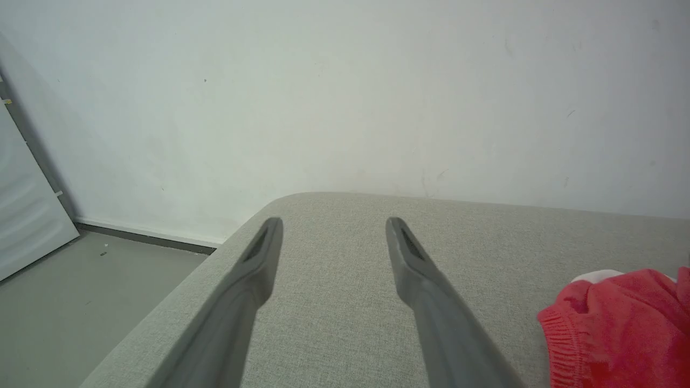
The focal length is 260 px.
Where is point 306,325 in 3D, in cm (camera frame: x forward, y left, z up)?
(24.5, 3.4, -11.2)

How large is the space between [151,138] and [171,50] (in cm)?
29.8

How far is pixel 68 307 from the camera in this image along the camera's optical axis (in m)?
0.850

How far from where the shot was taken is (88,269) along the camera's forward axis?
1.023m

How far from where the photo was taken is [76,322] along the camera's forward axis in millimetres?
790

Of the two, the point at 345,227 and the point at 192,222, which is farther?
the point at 192,222

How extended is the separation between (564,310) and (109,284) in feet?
4.216

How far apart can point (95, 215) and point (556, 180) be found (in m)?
1.655

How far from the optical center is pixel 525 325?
21.7 cm

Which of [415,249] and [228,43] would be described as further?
[228,43]

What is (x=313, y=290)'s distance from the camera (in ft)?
0.925

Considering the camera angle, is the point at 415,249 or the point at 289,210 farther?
the point at 289,210

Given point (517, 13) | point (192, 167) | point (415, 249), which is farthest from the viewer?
point (192, 167)

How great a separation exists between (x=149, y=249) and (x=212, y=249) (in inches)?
13.84

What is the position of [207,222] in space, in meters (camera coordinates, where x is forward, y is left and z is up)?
(0.916, 0.473, -0.059)

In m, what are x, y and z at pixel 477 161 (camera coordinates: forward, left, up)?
(0.531, -0.271, 0.089)

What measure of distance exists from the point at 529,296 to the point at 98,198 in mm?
1456

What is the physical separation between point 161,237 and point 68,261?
1.455ft

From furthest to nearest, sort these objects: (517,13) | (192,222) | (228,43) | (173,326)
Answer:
(192,222)
(228,43)
(517,13)
(173,326)

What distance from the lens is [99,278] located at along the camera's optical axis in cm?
96.7

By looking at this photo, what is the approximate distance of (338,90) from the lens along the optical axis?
55.5cm

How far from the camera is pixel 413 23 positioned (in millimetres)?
456

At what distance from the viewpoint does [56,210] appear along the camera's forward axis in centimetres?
110.2
